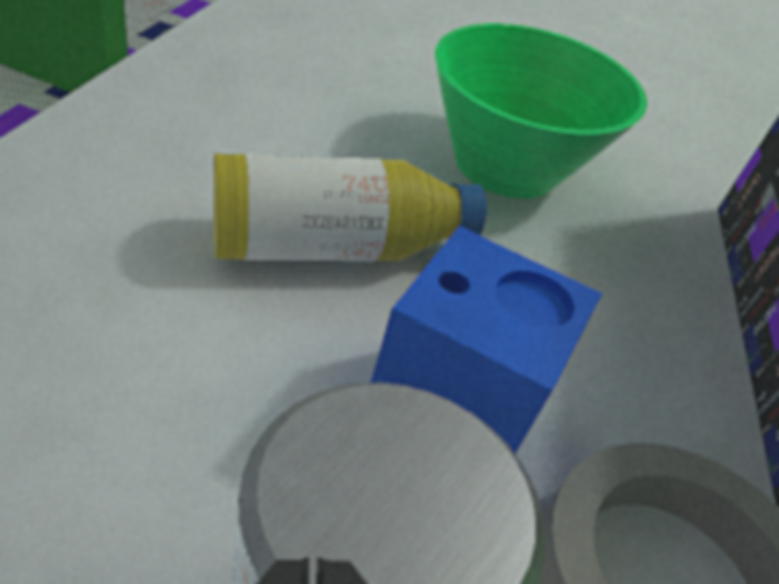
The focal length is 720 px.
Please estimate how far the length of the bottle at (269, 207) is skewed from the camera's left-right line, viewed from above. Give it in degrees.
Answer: 12°
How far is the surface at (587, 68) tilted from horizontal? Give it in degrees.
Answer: 67°
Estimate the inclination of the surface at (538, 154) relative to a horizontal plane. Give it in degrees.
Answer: 65°
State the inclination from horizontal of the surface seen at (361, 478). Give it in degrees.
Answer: 0°
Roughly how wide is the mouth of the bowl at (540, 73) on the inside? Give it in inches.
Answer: 5 in
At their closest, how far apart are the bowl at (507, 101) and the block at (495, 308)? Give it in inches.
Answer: 5 in
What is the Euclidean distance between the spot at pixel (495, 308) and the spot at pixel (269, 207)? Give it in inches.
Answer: 5 in
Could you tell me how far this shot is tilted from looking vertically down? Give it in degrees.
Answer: 48°
